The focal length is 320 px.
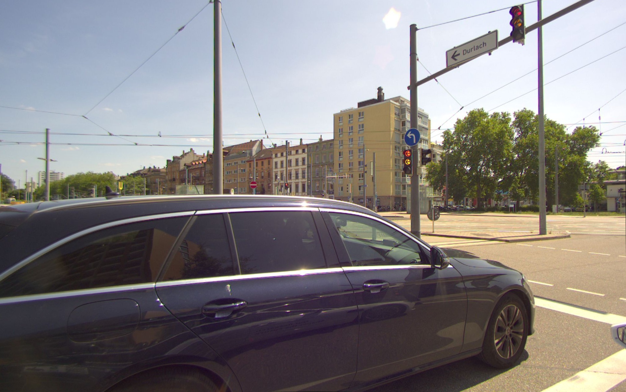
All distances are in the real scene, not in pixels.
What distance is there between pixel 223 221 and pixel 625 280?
311 inches

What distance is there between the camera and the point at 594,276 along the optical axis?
6.39 metres

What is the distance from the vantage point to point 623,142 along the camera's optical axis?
21877mm

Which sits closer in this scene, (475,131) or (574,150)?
(475,131)

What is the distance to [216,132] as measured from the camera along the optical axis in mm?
9068

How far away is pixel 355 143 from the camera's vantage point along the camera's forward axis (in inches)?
2907

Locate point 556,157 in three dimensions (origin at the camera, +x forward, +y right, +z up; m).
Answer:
(59.82, 44.89, 7.26)

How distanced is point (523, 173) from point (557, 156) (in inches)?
267

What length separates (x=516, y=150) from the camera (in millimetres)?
66587

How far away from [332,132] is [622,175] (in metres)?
70.7

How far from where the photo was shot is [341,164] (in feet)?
251

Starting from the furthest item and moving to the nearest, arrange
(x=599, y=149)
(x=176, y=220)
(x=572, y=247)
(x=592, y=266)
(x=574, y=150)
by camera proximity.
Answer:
(x=574, y=150) > (x=599, y=149) > (x=572, y=247) > (x=592, y=266) > (x=176, y=220)

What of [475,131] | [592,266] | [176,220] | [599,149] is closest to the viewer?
[176,220]

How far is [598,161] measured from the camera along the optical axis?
6460cm

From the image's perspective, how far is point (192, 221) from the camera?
6.18ft

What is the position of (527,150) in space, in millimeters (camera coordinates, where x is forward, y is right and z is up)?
(68607, 45292, 9827)

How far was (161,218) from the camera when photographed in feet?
5.71

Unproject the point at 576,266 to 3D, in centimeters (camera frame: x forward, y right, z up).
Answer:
(746, 606, -151)

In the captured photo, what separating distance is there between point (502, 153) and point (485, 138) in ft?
14.9

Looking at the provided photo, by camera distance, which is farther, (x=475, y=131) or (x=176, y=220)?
(x=475, y=131)

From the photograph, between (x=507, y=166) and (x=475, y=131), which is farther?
(x=507, y=166)

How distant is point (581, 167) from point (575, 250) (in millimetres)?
69076

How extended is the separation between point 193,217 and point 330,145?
78.9 meters
